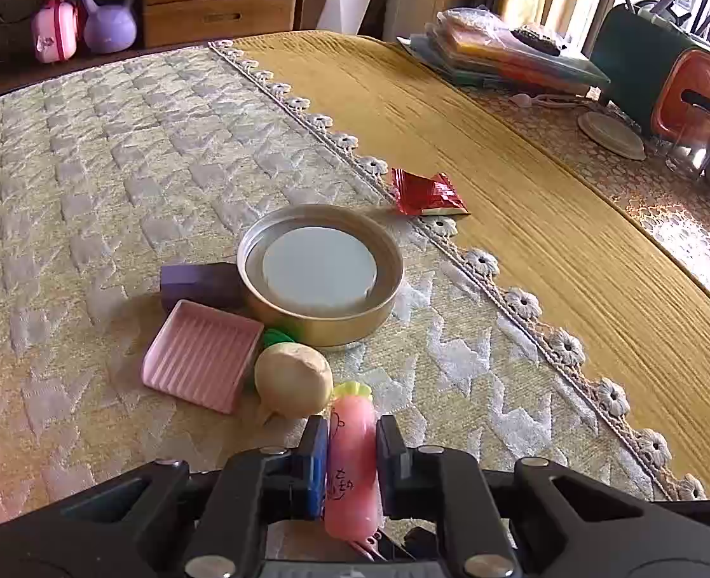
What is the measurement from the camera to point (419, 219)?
28.6 cm

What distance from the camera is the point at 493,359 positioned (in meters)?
0.221

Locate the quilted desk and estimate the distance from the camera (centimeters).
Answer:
[38,176], 27.2 centimeters

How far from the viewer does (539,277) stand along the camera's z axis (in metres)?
0.269

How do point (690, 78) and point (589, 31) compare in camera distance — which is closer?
point (690, 78)

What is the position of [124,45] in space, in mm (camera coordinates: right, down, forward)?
(-711, -767, 1219)

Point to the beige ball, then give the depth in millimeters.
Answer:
(292, 380), 174 millimeters

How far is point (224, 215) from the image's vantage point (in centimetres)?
26.5

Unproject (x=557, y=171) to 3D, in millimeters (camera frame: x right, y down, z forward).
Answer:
(170, -100, 367)

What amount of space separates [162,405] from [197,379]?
0.062 ft

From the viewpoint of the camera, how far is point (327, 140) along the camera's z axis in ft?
1.099

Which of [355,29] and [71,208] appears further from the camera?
[355,29]

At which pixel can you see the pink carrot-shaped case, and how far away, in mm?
(353,463), 130 mm

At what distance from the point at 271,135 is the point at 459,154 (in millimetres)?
144

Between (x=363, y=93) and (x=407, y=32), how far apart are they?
1454 mm

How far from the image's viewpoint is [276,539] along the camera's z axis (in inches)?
5.92

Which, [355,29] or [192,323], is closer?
[192,323]

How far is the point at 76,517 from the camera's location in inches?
2.53

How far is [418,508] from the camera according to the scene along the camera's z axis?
93mm

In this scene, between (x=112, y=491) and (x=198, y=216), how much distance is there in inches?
8.23
